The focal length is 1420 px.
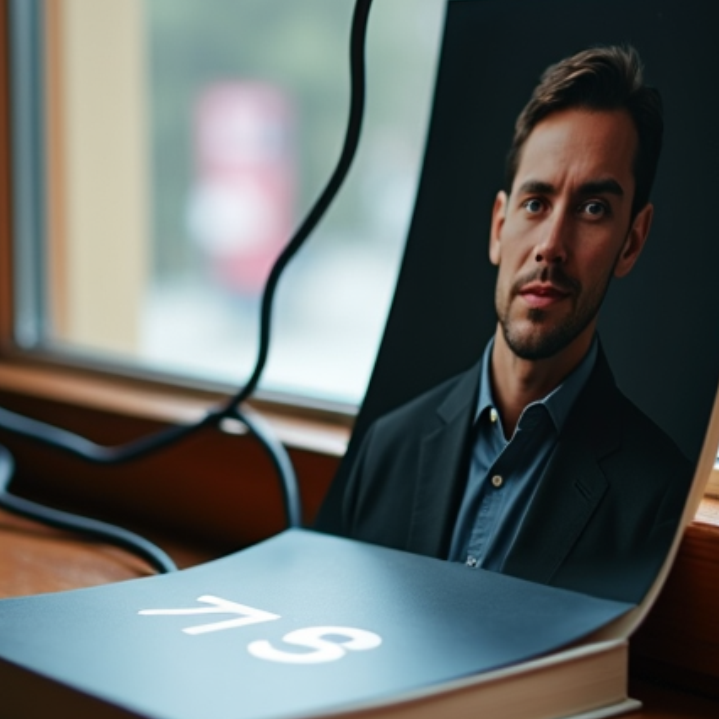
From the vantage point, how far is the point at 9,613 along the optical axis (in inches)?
18.7

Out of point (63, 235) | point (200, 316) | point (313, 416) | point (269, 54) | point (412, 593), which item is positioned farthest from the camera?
point (269, 54)

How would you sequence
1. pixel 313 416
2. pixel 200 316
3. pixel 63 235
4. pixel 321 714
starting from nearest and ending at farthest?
pixel 321 714
pixel 313 416
pixel 63 235
pixel 200 316

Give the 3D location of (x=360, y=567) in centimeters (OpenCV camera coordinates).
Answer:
(0, 8, 53)

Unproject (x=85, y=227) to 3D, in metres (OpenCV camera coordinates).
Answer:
(-0.22, -0.11, 1.13)

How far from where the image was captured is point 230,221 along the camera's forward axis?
113 inches

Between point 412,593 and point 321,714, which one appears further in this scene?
point 412,593

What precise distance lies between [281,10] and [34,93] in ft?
3.73

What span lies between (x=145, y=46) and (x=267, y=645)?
3.42 feet

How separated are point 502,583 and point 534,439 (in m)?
0.06

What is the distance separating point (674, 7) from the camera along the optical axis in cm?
52

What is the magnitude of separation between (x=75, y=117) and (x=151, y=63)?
0.44 meters

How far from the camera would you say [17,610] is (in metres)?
0.48

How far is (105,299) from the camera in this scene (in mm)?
1184

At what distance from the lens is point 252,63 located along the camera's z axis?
220cm

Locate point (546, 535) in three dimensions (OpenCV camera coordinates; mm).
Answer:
(66, 62, 507)

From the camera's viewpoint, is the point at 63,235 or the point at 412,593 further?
the point at 63,235

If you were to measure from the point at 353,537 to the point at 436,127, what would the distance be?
18 centimetres

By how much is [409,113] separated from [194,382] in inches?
24.9

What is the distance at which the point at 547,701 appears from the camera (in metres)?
0.45

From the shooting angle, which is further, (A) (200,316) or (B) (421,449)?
(A) (200,316)

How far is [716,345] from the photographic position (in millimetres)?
486

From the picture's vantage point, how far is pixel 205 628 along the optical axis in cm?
46
